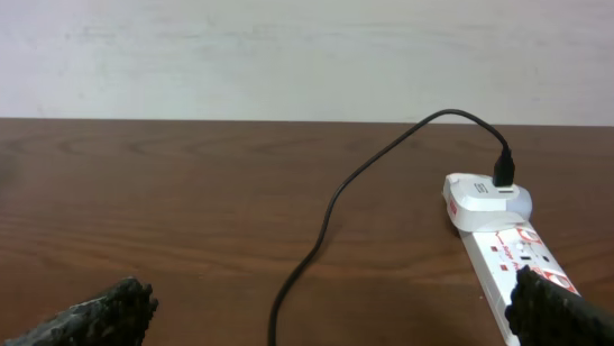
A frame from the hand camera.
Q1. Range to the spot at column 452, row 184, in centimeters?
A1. about 35.4 centimeters

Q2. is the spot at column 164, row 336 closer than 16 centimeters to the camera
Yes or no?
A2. no

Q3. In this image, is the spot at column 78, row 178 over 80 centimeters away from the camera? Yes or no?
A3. no

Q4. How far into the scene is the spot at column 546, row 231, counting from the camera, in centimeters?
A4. about 36.4 centimeters

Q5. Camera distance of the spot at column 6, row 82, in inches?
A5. about 24.8 inches

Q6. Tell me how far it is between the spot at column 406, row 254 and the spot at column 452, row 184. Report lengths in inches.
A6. about 3.3 inches

